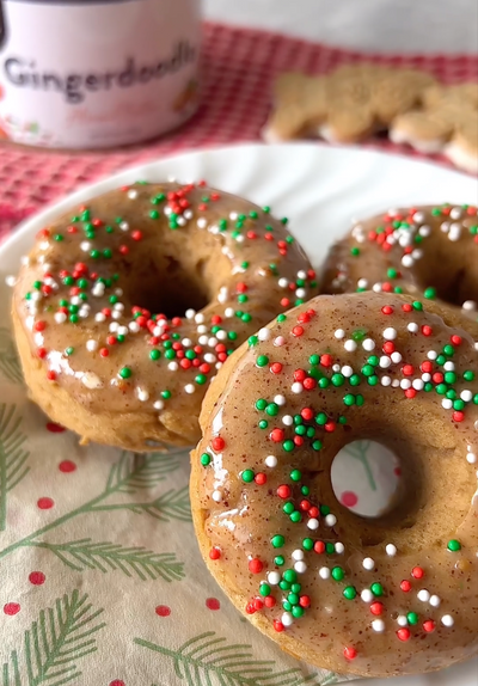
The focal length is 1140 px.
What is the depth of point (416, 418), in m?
0.268
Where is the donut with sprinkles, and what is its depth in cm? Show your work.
Position in the image: (147, 306)
Edges: (30, 394), (269, 213)
Apparent size = sqrt((269 - 30)**2 + (394 - 213)**2) = 300 px
True size ~ 7.8 cm
Distance = focal length * true size / apparent size = 1140 * 7.8 / 300 = 29.6 cm
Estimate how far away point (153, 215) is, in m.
0.312
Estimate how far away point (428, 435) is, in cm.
26.9
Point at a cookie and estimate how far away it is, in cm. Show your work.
Position in the image: (342, 102)
Edges: (269, 117), (434, 81)
Apparent size = sqrt((434 - 269)**2 + (117 - 81)**2) = 169 px
True size ~ 6.0 cm
Distance = focal length * true size / apparent size = 1140 * 6.0 / 169 = 40.5 cm
